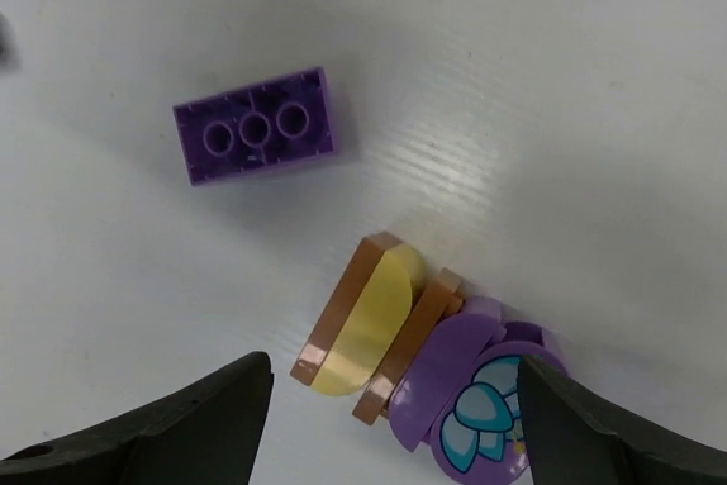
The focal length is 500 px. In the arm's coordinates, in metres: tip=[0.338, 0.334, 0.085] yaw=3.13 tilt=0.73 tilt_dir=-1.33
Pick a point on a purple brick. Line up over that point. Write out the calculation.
Purple brick: at (275, 123)
Going straight down, the gripper lands at: (416, 336)
Error right in the image ≈ -0.057 m
Error up in the image ≈ 0.078 m
Image right, in the arm's axes = (cos(yaw), sin(yaw)) = (cos(3.13), sin(3.13)) = (-1.000, 0.012)
Image up, in the arm's axes = (-sin(yaw), cos(yaw)) = (-0.012, -1.000)
Move = error right × image right + error up × image up = -0.057 × (-1.000, 0.012) + 0.078 × (-0.012, -1.000) = (0.056, -0.079) m
Target = tip + move = (0.338, 0.334) + (0.056, -0.079) = (0.394, 0.255) m
Distance to move = √(0.056² + (-0.079)²) = 0.097 m
Lined up before the move (within 0.02 m)? 0.097 ≥ 0.02, so no
